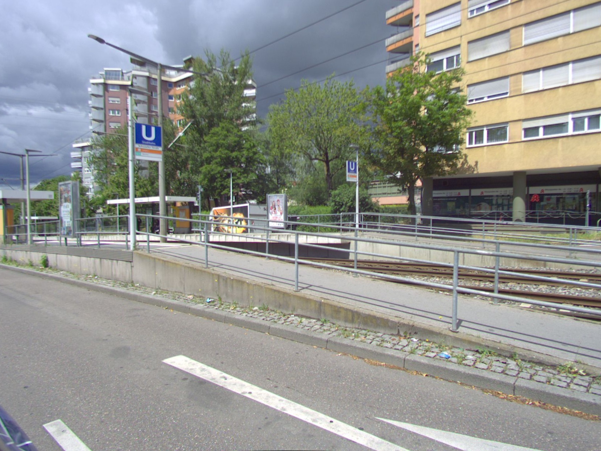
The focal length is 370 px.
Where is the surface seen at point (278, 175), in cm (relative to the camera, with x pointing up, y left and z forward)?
(810, 379, 6218)

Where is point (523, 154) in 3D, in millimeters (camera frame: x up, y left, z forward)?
(4178, -13437, 22997)

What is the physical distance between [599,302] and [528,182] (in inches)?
870

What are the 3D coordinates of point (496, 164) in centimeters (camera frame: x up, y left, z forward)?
(373, -1236, 2405)

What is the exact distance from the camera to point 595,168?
918 inches

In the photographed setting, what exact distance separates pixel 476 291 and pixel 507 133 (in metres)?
19.1

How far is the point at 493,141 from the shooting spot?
2463cm

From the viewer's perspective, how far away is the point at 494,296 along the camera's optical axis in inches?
312

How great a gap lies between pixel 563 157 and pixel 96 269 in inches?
947

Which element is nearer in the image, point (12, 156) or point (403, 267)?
point (403, 267)

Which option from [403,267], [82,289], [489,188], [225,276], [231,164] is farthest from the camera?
[231,164]

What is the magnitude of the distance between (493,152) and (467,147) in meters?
1.66

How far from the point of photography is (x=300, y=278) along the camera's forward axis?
668 cm

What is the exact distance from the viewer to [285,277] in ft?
22.3

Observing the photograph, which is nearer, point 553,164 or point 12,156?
point 553,164

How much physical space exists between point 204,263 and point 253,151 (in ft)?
139

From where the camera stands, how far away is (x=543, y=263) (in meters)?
11.7

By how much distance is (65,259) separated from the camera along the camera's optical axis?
490 inches

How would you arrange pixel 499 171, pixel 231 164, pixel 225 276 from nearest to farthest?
pixel 225 276 → pixel 499 171 → pixel 231 164

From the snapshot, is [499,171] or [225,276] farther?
[499,171]

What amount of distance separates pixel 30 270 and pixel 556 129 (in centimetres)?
2724

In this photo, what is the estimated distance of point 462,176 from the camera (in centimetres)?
2712

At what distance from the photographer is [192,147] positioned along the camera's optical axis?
178ft
